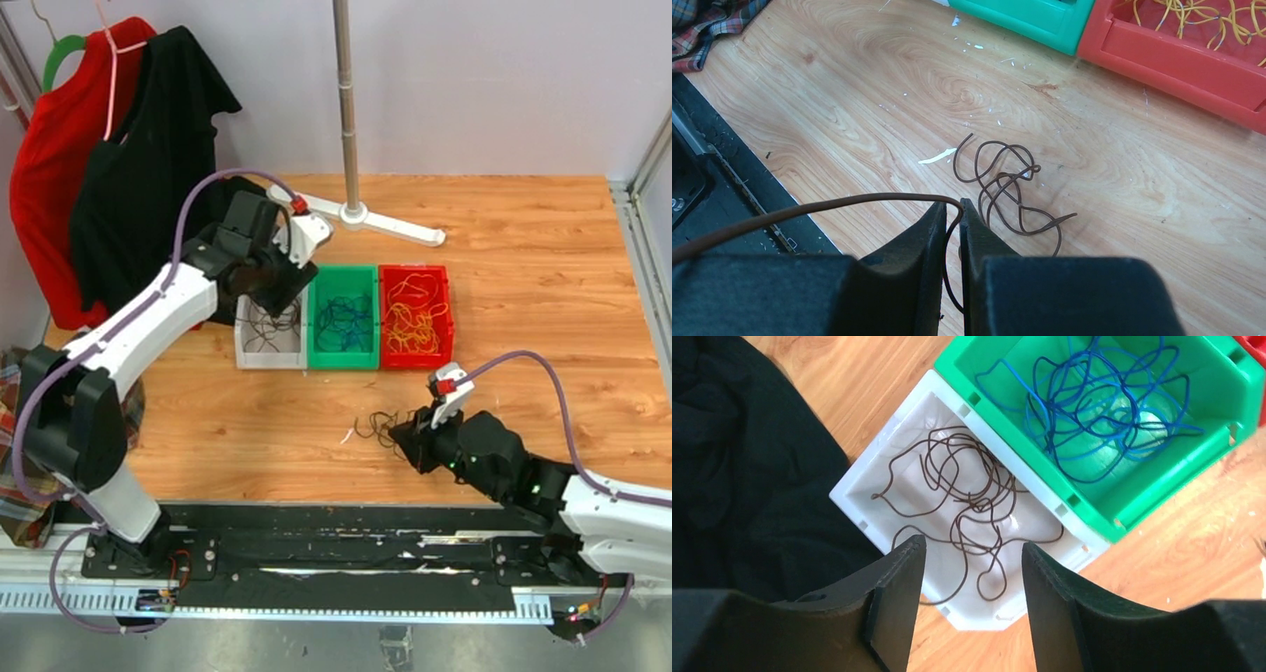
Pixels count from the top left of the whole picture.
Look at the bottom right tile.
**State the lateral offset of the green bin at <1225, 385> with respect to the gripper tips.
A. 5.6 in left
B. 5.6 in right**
B

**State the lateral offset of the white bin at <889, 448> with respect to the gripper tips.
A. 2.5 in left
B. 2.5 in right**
A

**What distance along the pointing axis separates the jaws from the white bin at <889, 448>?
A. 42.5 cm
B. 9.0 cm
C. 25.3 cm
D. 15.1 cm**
B

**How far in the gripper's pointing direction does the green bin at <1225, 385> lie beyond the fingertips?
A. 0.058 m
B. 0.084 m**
B

